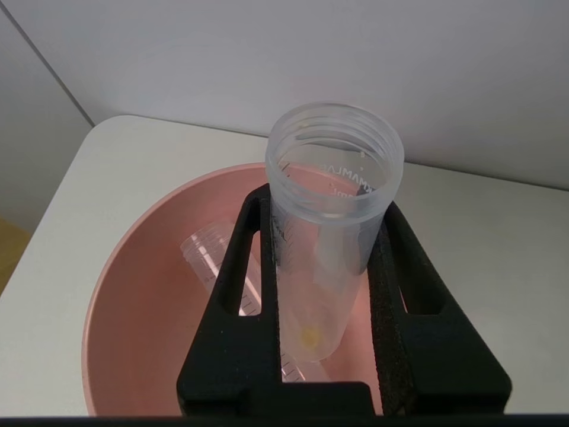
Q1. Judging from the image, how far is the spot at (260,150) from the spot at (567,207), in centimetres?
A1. 21.4 cm

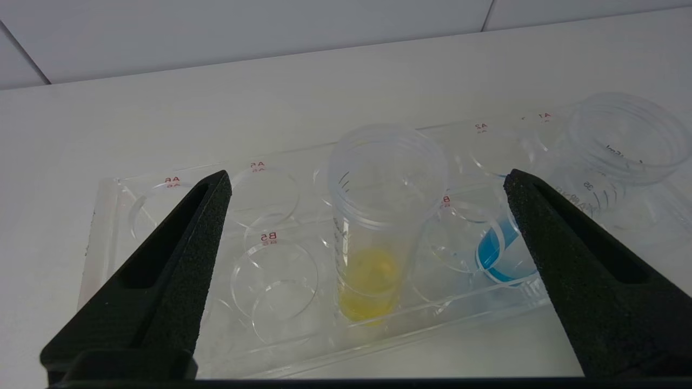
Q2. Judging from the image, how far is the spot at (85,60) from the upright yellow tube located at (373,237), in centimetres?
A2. 30.6 cm

